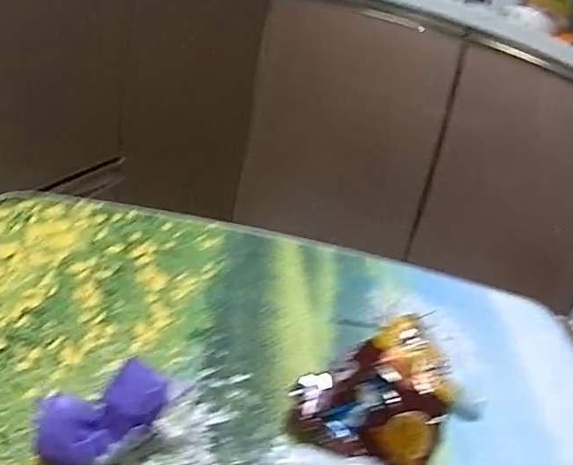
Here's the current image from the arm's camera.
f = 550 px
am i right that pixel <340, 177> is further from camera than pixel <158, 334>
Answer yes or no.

Yes

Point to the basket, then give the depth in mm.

Not visible

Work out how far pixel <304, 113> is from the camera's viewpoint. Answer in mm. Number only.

1300

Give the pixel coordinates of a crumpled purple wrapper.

<100, 420>

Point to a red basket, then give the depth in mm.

Not in frame

